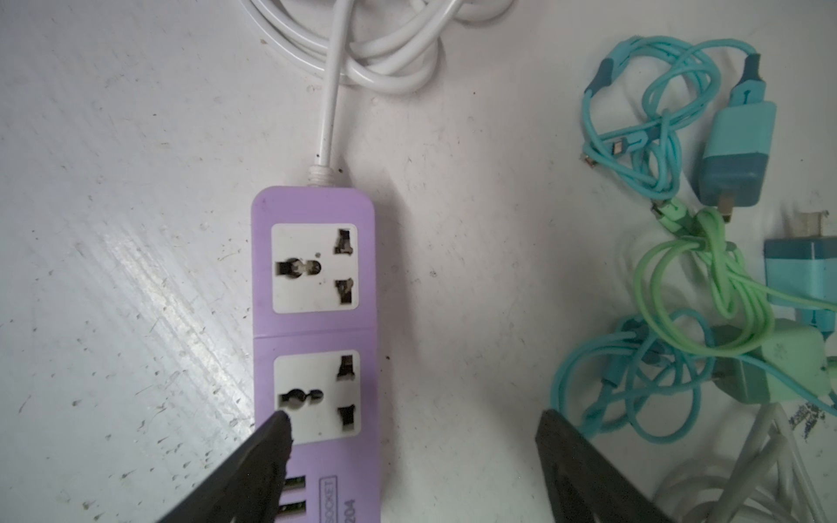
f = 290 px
(1) Viewed upside down, would the teal-blue charger plug at <736, 153> look lower in the photo than the purple power strip at <338, 465>?
Solution: yes
(2) If this photo were rotated 90 degrees counterclockwise, would the purple power strip at <338, 465> be below or above the teal-blue charger plug at <736, 153>?
Solution: below
(3) If the camera were pointing due south, would the teal-blue charger plug at <736, 153> be east or west of the purple power strip at <338, 465>?
Solution: west
